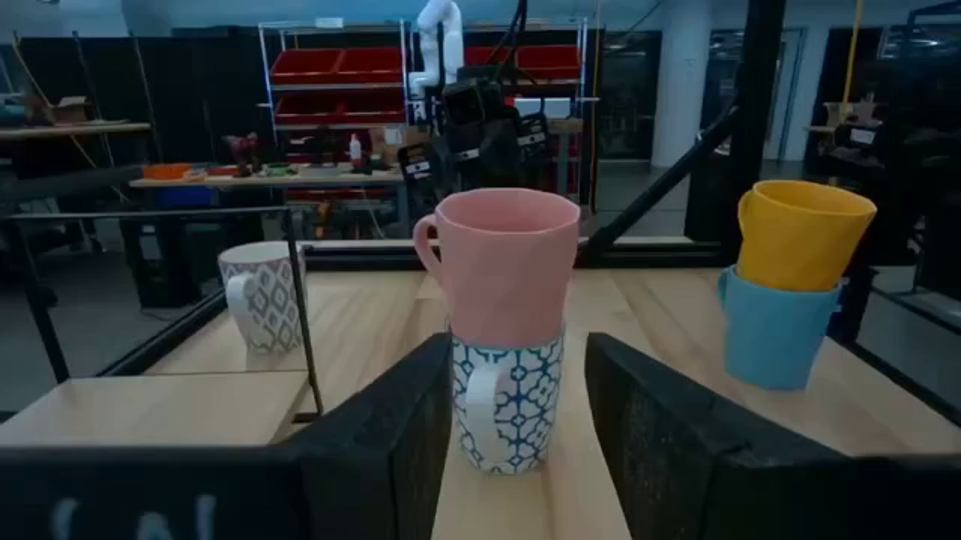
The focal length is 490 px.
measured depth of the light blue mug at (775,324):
16 inches
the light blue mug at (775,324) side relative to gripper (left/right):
Right
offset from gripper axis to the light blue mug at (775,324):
Right 9 inches, down 5 inches
